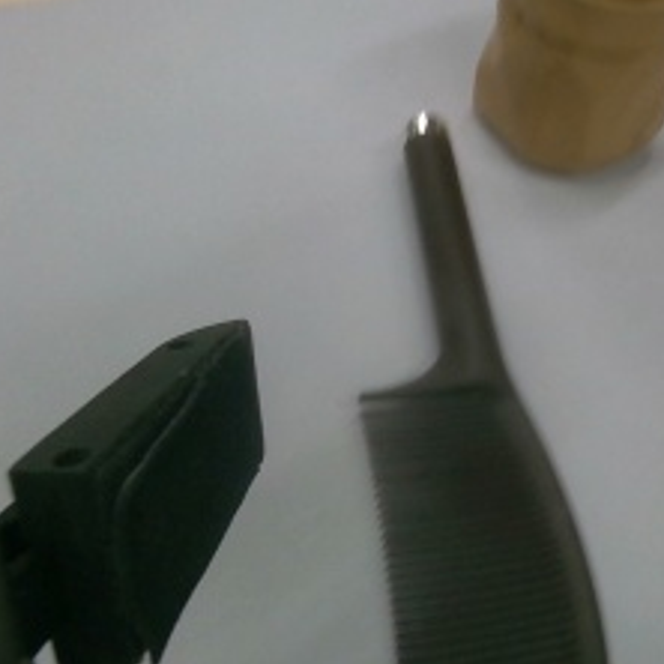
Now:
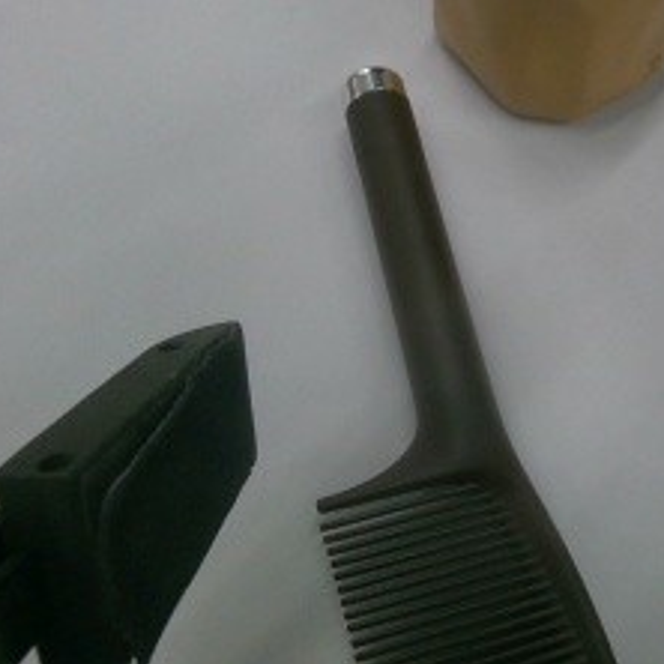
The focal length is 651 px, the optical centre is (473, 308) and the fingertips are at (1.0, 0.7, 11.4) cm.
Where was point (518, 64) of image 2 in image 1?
[535, 124]
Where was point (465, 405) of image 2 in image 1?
[478, 343]
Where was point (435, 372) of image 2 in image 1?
[458, 315]
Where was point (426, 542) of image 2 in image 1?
[440, 434]
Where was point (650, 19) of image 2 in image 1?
[633, 100]
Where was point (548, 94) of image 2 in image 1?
[556, 152]
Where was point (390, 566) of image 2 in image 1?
[412, 450]
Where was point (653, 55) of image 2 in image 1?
[636, 132]
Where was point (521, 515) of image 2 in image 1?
[518, 427]
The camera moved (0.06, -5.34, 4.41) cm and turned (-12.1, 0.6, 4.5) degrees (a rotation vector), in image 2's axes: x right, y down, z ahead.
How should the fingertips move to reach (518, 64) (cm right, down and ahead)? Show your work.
Match in image 1: (535, 124)
Lens distortion: small
Corrected for the turn = (535, 124) rotated by (12.1, -0.6, -4.5) degrees = (512, -41)
Disparity in y = -41 - 64 = -105 px
Pixels from centre = -41 - 308 = -349 px
Depth = (focal length * move down - pixels from centre * move ahead) / disparity = (651 * (-5.34) - (-349) * 4.41) / (-105) = (-3476.34 - (-1539.09)) / (-105) = -1937.25 / (-105) = 18.4 cm
Right of the camera = (x - centre x) * depth / focal length = (518 - 473) * 18.4 / 651 = 1.3 cm
Down from the camera = (y - centre y) * depth / focal length = (64 - 308) * 18.4 / 651 = -6.9 cm
From the fingertips = (right, down, depth) - fingertips = (1.3, -6.9, 18.4) - (1.0, 0.7, 11.4) = (0.3, -7.6, 7.0) cm
Between the fingers? no
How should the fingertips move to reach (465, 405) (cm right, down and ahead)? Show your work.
Match in image 1: (478, 343)
Lens distortion: small
Corrected for the turn = (478, 343) rotated by (12.1, -0.6, -4.5) degrees = (468, 205)
Disparity in y = 205 - 405 = -200 px
Pixels from centre = 205 - 308 = -103 px
Depth = (focal length * move down - pixels from centre * move ahead) / disparity = (651 * (-5.34) - (-103) * 4.41) / (-200) = (-3476.34 - (-454.23)) / (-200) = -3022.11 / (-200) = 15.1 cm
Right of the camera = (x - centre x) * depth / focal length = (465 - 473) * 15.1 / 651 = -0.2 cm
Down from the camera = (y - centre y) * depth / focal length = (405 - 308) * 15.1 / 651 = 2.2 cm
From the fingertips = (right, down, depth) - fingertips = (-0.2, 2.2, 15.1) - (1.0, 0.7, 11.4) = (-1.2, 1.5, 3.7) cm
Between the fingers? no
